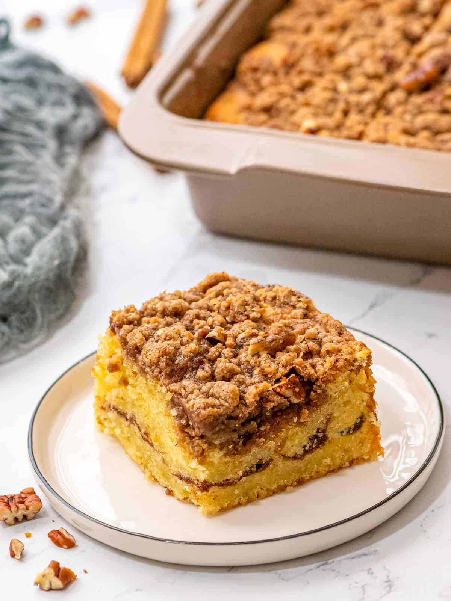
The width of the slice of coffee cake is 0.090 meters.
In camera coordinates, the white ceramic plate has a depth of 0.459 meters.
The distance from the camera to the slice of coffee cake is 0.450 meters.
